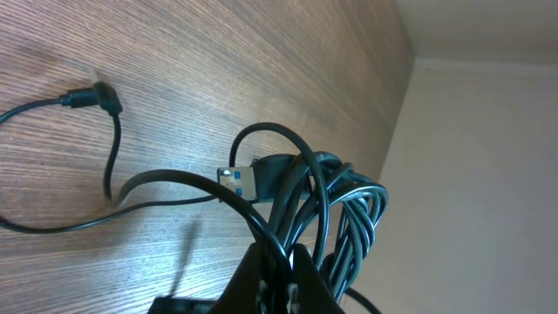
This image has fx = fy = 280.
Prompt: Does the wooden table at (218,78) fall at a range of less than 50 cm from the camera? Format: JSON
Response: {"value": true}

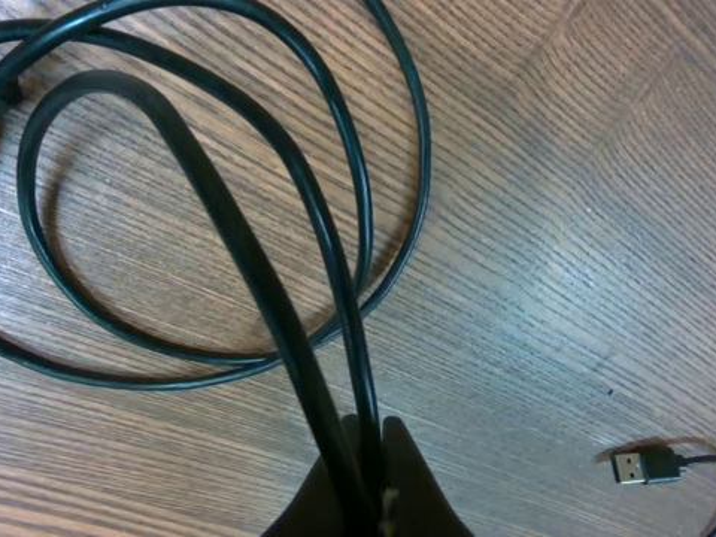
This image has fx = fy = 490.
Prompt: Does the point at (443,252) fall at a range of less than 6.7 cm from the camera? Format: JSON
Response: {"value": false}

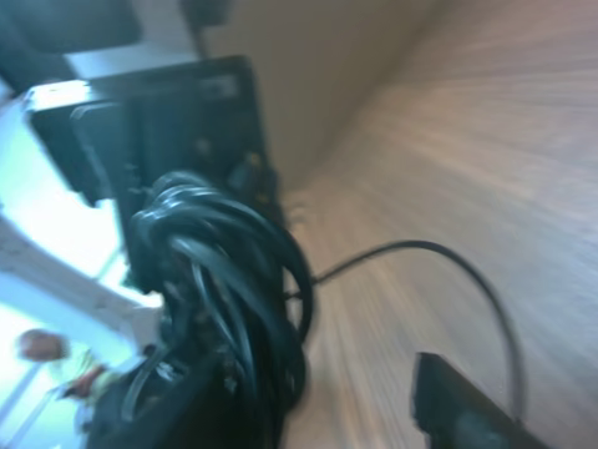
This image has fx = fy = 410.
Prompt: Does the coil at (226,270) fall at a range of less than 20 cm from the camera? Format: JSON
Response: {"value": true}

